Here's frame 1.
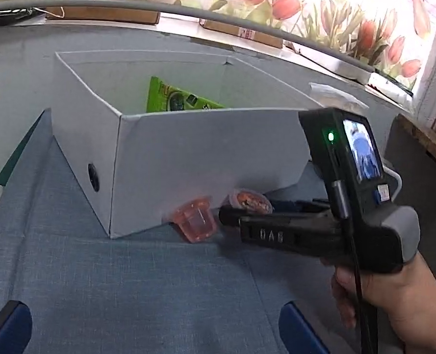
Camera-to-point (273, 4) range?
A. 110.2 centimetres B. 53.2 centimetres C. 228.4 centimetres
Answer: B
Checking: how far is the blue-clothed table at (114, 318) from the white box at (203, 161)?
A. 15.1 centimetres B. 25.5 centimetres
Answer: A
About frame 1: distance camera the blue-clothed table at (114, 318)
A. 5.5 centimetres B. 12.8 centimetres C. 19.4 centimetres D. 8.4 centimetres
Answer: C
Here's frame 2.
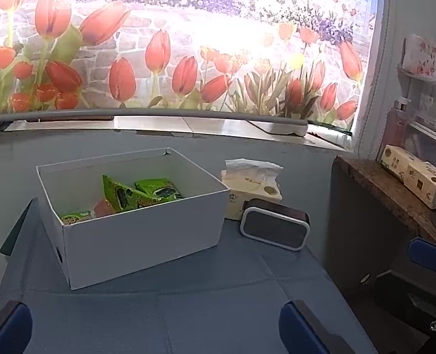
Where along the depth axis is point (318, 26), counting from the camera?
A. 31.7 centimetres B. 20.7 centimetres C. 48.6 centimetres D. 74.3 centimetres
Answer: D
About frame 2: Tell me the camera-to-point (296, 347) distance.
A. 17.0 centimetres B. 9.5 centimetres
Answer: B
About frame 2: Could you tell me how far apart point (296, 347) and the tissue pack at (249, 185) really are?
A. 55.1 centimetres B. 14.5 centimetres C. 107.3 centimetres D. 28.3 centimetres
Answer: A
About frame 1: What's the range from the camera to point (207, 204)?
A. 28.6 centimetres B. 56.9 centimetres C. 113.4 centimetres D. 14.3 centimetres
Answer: A
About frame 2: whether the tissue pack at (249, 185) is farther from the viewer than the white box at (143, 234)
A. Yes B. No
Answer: A
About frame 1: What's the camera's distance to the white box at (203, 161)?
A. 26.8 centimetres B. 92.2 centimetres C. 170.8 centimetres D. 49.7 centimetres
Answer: A
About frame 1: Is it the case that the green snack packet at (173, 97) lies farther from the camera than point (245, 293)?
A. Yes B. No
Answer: A
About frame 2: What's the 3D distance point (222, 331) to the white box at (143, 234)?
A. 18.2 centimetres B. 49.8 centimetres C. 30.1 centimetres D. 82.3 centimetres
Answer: A
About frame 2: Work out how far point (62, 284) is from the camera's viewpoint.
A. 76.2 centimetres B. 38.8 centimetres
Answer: B
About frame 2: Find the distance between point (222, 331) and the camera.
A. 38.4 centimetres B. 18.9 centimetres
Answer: A
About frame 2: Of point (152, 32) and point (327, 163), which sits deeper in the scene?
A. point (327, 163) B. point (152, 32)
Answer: A
